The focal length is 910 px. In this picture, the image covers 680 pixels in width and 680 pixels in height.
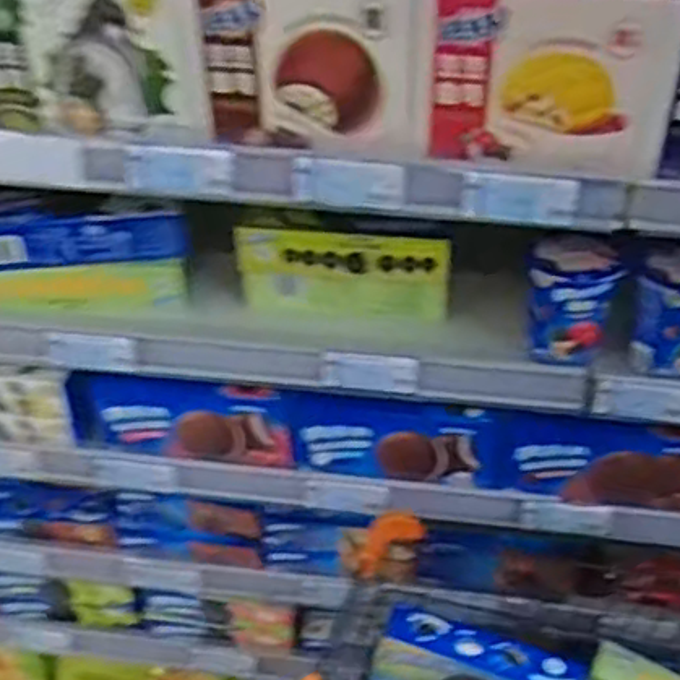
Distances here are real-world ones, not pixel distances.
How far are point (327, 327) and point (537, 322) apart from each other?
0.233 metres

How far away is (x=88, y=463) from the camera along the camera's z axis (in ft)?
3.571

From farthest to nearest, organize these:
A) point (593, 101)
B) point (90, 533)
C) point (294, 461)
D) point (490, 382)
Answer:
point (90, 533) → point (294, 461) → point (490, 382) → point (593, 101)

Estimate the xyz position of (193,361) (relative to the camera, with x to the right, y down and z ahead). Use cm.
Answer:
(-15.2, 2.3, 95.9)

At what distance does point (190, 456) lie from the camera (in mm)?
1053

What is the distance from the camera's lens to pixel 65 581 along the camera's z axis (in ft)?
4.036

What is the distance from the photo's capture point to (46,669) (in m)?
1.354

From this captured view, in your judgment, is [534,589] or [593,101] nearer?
[593,101]

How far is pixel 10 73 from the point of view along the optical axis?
0.812m

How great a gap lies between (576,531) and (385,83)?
0.533 m

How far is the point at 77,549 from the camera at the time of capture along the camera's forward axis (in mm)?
1195

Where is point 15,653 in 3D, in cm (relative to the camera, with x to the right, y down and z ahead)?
(-49.3, 47.4, 134.4)

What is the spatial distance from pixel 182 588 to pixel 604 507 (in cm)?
57.0

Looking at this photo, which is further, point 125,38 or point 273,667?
point 273,667

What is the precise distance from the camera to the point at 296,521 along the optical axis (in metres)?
1.076

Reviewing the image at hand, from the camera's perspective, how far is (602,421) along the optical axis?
35.78 inches

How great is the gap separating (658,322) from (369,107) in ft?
1.057

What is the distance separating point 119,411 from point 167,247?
194 mm

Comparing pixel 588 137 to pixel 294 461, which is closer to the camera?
pixel 588 137

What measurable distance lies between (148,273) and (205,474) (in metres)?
0.251

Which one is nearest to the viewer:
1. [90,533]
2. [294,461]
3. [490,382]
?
[490,382]

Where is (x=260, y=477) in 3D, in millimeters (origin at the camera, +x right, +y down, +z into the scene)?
(-93, 161, 1051)

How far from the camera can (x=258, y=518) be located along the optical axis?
109.1 centimetres
